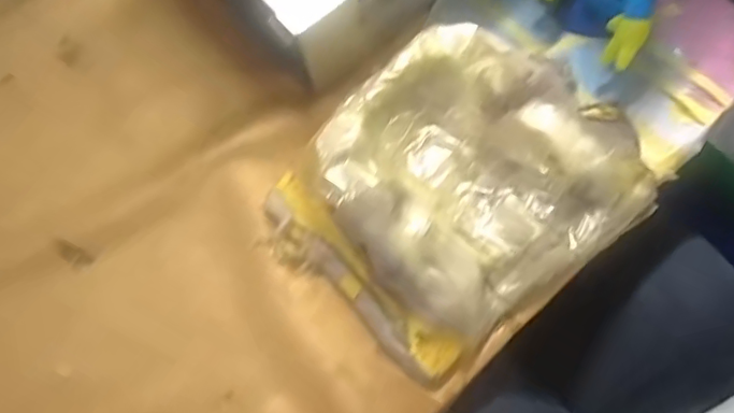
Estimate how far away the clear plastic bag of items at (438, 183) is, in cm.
36.7
